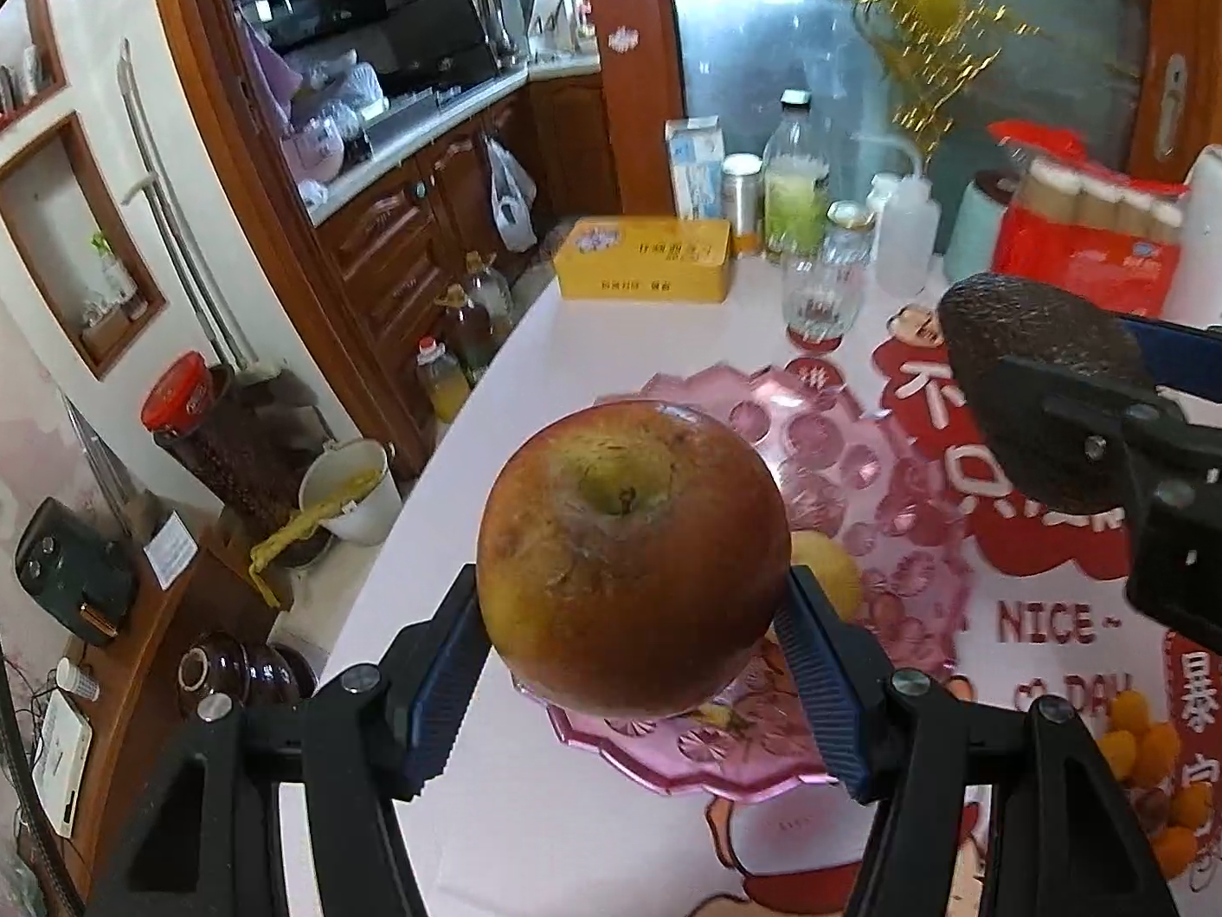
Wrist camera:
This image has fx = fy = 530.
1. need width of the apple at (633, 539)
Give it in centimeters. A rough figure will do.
6
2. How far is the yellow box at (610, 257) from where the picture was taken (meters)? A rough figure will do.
0.53
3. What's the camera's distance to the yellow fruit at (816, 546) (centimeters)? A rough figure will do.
27
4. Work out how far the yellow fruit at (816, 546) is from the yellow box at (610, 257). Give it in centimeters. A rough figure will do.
38
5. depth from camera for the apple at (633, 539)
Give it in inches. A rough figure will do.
3
